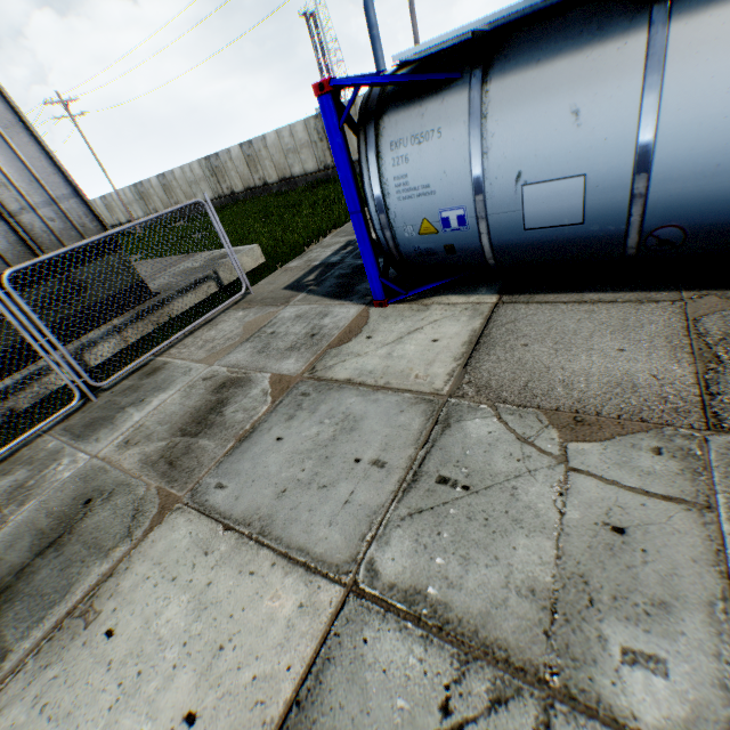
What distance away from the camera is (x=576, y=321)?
13.8ft

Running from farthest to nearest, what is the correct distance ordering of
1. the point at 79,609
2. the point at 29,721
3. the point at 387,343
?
the point at 387,343 > the point at 79,609 > the point at 29,721

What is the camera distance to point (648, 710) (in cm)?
166

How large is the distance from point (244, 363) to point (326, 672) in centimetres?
429

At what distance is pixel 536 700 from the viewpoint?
179cm

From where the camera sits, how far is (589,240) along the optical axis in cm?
412

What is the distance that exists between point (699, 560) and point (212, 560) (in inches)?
129

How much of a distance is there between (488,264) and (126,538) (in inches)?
204

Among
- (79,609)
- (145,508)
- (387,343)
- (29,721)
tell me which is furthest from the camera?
(387,343)

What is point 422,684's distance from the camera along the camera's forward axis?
1.95 metres

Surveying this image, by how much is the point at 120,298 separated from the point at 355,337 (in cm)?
628

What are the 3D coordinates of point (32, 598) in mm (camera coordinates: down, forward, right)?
(1986, 3107, -2831)

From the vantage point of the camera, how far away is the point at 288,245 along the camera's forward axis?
434 inches

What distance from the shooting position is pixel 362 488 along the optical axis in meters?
3.10

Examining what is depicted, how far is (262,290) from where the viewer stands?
8445 millimetres

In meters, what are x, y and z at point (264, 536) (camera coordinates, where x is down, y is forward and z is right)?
(1.40, 2.98, -0.82)

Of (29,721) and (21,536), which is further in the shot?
(21,536)

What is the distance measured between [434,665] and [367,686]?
1.25ft

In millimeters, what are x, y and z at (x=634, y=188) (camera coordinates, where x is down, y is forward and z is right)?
(-1718, 3559, 2630)

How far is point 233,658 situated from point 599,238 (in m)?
5.05

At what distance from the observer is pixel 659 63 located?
308 centimetres

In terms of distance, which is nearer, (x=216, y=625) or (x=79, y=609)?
(x=216, y=625)

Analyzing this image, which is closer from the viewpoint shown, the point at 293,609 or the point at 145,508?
the point at 293,609
